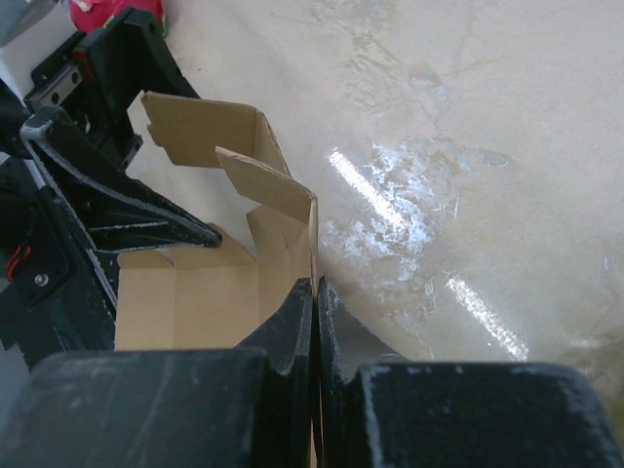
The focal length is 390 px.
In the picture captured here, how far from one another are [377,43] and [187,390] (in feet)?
1.354

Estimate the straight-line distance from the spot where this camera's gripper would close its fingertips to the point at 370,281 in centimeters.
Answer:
18.4

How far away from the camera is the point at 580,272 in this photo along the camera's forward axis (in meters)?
0.283

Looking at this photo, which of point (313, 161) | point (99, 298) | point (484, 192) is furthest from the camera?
point (99, 298)

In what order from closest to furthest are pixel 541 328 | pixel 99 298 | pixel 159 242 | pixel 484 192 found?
pixel 159 242 < pixel 541 328 < pixel 484 192 < pixel 99 298

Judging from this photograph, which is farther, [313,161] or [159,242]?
[313,161]

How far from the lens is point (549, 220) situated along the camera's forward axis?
0.977ft

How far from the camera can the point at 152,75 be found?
25.7 centimetres

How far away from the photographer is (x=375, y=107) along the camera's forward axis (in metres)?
0.364

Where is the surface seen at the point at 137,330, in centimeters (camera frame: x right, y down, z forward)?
(-16.4, 8.1, 34.5)

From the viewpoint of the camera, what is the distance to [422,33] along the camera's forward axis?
14.52 inches

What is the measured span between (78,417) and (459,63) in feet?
1.293

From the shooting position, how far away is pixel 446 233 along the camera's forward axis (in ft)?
1.044

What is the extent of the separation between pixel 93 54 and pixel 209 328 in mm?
225

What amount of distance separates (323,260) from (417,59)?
0.694 feet

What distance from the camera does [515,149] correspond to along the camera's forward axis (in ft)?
1.044

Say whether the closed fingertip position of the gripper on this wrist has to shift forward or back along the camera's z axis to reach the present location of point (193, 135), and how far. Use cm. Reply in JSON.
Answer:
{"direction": "forward", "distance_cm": 6.0}

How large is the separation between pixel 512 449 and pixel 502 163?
33.1cm

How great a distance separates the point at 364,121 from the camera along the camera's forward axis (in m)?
0.364

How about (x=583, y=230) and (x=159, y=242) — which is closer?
(x=159, y=242)

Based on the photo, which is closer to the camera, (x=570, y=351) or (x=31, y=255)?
(x=570, y=351)

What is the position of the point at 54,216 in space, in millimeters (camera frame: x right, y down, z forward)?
(-309, -27, 441)

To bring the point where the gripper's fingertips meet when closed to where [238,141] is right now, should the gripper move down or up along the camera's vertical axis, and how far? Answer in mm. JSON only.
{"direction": "up", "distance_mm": 72}

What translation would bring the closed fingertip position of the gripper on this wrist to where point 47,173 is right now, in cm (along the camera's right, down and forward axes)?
(-13.7, -5.2, 4.3)

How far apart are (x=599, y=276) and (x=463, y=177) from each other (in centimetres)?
12.4

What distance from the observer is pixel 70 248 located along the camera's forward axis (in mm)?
422

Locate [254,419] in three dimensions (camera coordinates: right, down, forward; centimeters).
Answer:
(-0.6, 1.7, 3.5)
